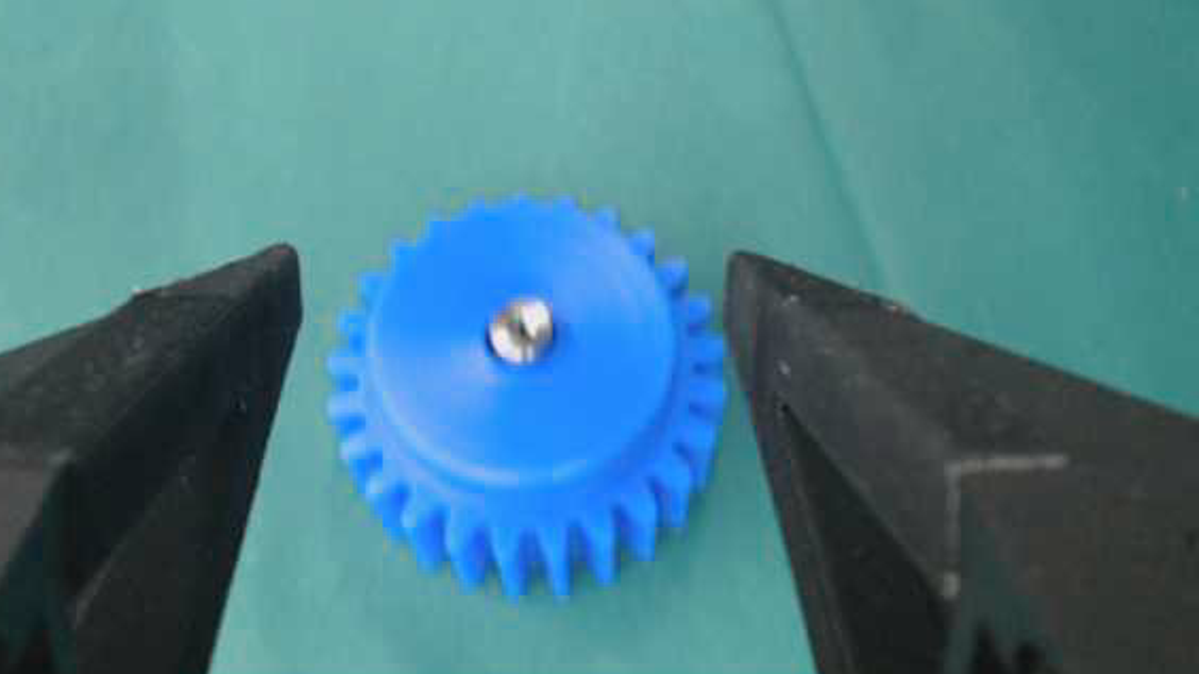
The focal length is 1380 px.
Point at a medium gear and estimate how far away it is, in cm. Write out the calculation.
Position in the image: (526, 396)
Endpoints: (517, 594), (535, 201)
Size in the image = sqrt((535 - 517)^2 + (594 - 201)^2) = 393 px
True size: about 7.8 cm
Depth = focal length * true size / size in the image = 1380 * 7.8 / 393 = 27.4 cm
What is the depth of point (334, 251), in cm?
32.4
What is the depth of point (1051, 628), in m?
0.09
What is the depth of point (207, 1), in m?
0.36
